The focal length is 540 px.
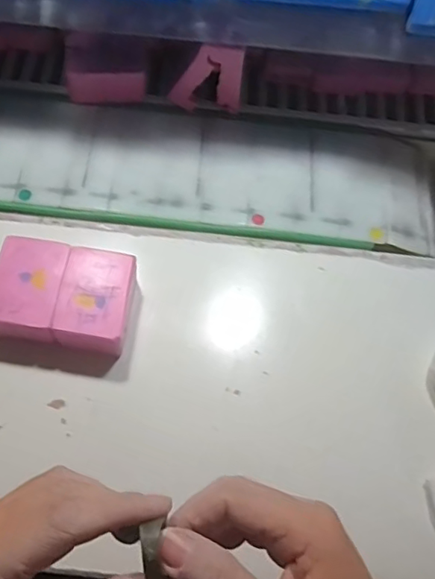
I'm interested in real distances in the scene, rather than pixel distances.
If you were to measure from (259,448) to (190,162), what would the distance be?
0.245 metres

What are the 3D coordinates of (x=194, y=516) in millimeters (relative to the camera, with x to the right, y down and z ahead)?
(-10, 102, 236)

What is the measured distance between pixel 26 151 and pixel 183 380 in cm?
23.9

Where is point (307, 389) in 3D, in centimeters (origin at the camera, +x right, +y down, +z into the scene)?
(6.6, 7.4, 40.2)

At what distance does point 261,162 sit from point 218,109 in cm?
6.6

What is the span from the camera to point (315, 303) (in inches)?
17.10

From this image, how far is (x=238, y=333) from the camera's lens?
0.412 metres

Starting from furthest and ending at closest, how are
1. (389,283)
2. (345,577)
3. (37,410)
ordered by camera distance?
(389,283) > (37,410) > (345,577)

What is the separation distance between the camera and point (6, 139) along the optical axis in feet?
1.502

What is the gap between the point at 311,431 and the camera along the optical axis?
390mm

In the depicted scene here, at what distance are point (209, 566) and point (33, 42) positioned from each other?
0.488 meters

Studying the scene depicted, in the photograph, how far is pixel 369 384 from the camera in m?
0.407

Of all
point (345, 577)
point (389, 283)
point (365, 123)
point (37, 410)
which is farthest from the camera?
point (365, 123)

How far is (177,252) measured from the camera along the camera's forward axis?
434mm

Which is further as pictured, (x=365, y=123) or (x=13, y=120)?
(x=365, y=123)

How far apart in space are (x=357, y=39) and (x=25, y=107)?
27.8cm

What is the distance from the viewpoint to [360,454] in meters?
0.385

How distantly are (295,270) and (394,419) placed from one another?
13.6cm

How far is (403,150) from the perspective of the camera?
50.5cm

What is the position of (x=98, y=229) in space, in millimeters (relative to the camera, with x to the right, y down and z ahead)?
(-97, -48, 434)

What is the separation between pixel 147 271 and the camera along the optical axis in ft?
1.375

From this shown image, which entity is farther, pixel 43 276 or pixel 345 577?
pixel 43 276

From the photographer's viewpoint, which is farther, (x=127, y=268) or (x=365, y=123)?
(x=365, y=123)
